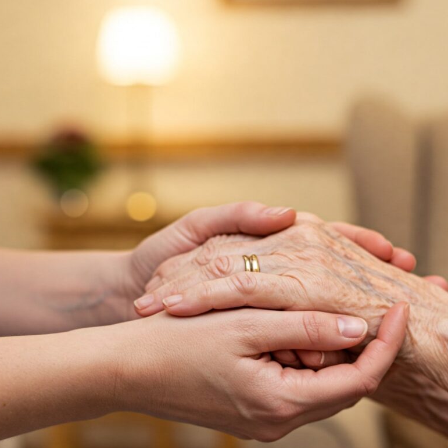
### Sanity check: how long is the lit table lamp really? Report lengths in meters.
0.46 meters.

### Determine the distance from the wooden side table at (156, 429) to the lit table lamp at (139, 72). Report lengths in meters.
0.77 meters.

